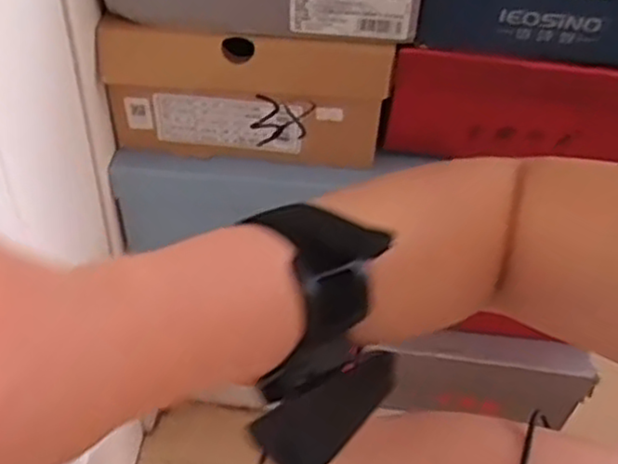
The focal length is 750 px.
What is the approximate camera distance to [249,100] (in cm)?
57.7

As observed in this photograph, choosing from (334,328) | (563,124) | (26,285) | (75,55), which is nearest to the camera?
(26,285)

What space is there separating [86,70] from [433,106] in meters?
0.265

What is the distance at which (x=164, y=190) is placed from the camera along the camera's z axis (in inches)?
24.17

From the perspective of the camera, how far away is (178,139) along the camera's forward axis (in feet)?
2.011

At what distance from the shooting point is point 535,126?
586 millimetres

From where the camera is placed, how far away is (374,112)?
0.577 meters

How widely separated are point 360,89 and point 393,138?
0.228ft

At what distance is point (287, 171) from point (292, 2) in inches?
5.79

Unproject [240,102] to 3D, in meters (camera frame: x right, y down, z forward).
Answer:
(-0.054, -0.102, 0.580)

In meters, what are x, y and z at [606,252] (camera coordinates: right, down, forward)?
(0.127, 0.008, 0.324)

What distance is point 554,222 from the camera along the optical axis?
32.8cm

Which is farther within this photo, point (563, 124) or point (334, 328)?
point (563, 124)

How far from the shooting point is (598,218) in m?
0.317

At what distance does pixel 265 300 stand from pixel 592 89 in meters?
0.383

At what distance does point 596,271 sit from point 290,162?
0.330 meters

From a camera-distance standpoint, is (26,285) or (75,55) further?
(75,55)

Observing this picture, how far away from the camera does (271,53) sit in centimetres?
53.8

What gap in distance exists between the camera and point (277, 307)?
0.927 ft

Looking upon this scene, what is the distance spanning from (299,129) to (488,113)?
5.84 inches

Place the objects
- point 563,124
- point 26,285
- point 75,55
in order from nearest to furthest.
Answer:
point 26,285, point 75,55, point 563,124

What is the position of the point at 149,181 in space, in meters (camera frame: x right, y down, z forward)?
(-0.134, -0.042, 0.617)
